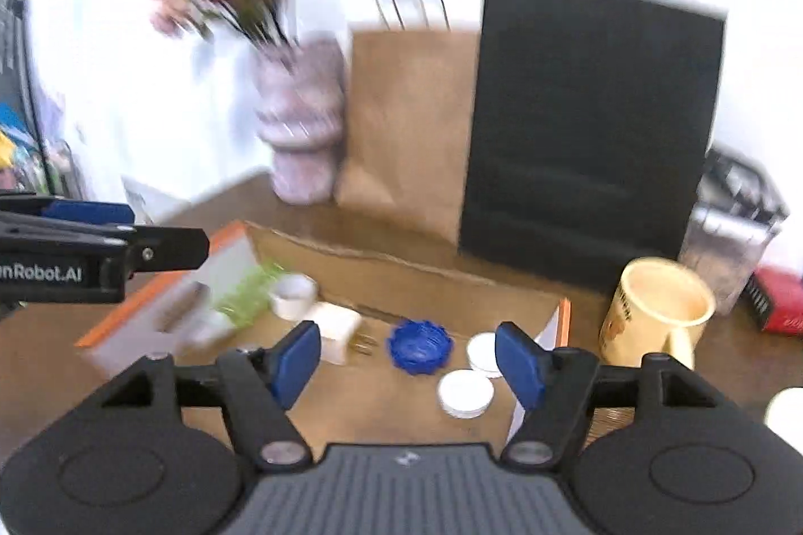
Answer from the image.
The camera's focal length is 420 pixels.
<question>To bring the blue cap at <421, 344> toward the green bottle at <249, 292>, should the gripper drag it leftward in the image?</question>
<answer>yes</answer>
<question>To stop the blue cap at <421, 344> from being pushed sideways into the green bottle at <249, 292>, which side of the blue cap at <421, 344> should a stopper go on, right or left, as the camera sees it?</question>
<answer>left</answer>
